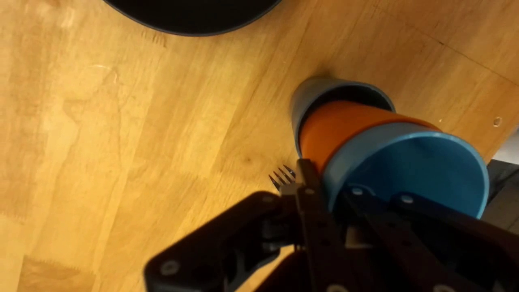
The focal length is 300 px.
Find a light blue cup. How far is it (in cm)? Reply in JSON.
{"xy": [400, 157], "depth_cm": 18.9}
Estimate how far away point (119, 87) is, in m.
0.269
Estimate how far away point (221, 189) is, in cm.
31.9
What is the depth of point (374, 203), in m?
0.119
